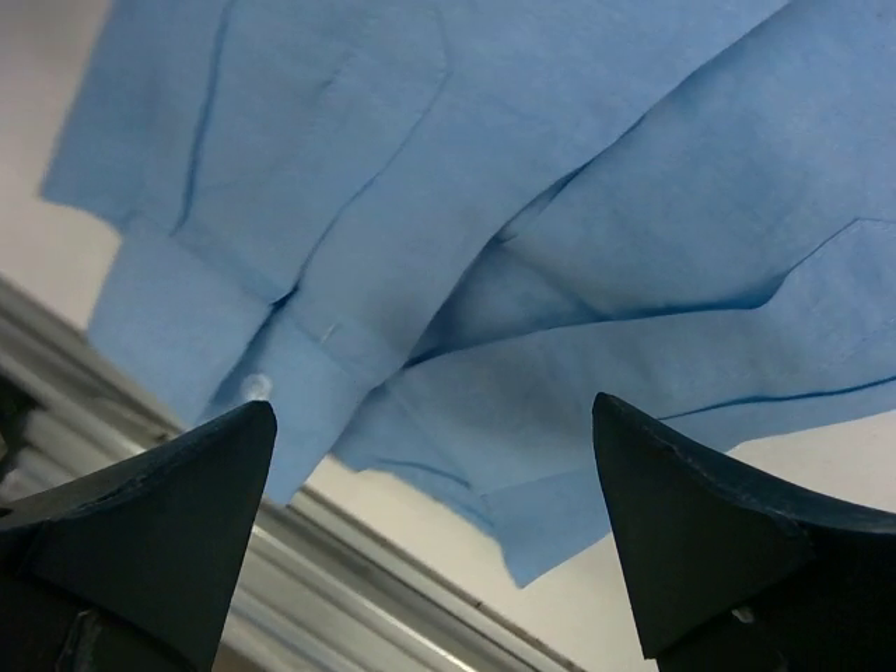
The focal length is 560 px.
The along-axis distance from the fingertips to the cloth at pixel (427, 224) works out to 68 millimeters.
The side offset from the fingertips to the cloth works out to 2 millimeters to the left.
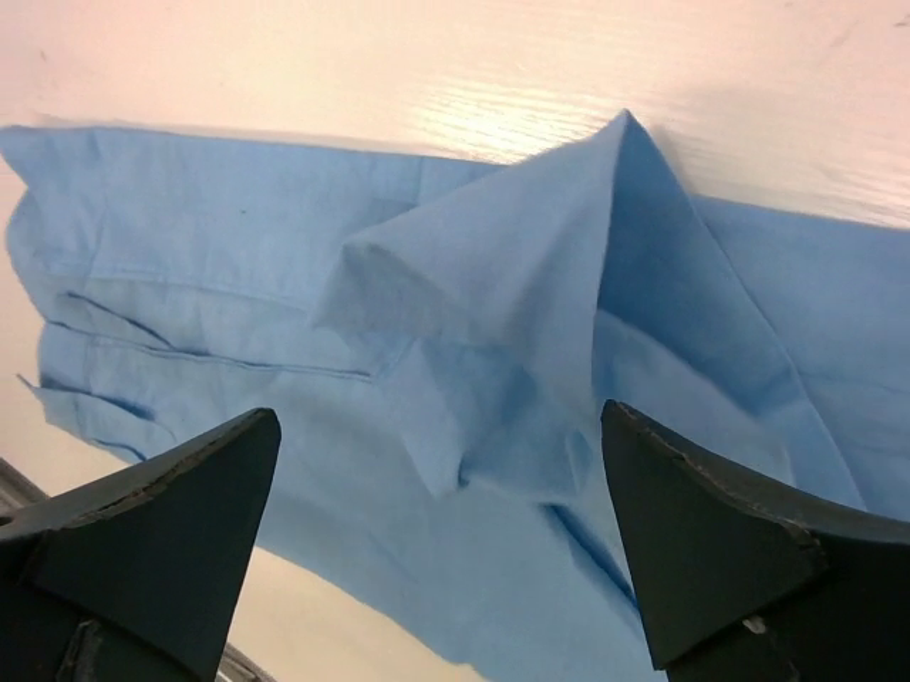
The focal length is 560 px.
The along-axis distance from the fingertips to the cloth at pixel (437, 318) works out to 93 millimeters.
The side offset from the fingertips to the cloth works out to 4 millimeters to the left.
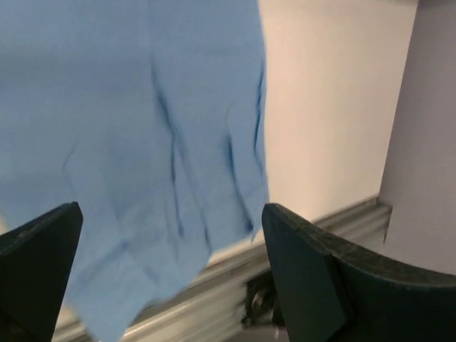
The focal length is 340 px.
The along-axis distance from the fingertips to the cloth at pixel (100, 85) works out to 133 millimeters.
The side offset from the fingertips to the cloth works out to 58 millimeters to the left.
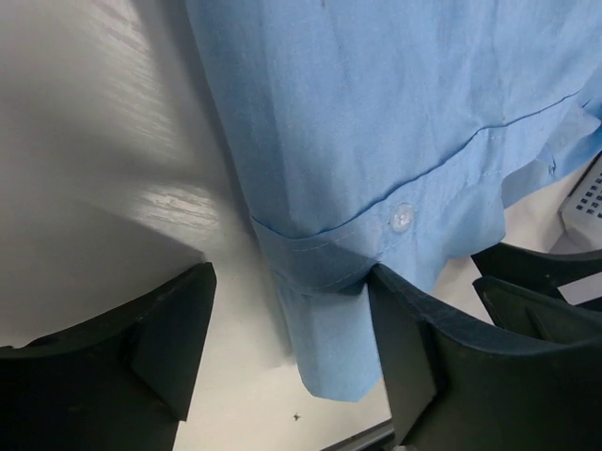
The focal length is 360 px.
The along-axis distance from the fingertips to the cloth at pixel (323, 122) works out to 21 millimeters.
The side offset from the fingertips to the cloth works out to 12 millimeters to the right.
